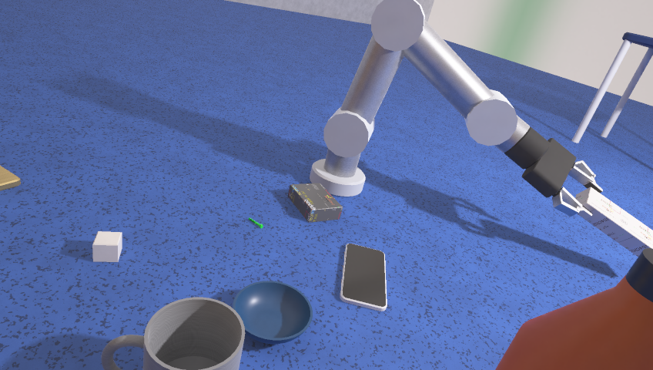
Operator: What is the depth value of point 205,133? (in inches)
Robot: 39.3
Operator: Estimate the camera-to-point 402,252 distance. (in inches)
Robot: 28.8
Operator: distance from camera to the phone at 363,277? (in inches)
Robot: 24.8
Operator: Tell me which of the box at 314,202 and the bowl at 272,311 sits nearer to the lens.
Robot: bowl
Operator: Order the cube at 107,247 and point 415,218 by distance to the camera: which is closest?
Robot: cube at 107,247
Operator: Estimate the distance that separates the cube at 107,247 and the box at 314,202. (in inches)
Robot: 13.7
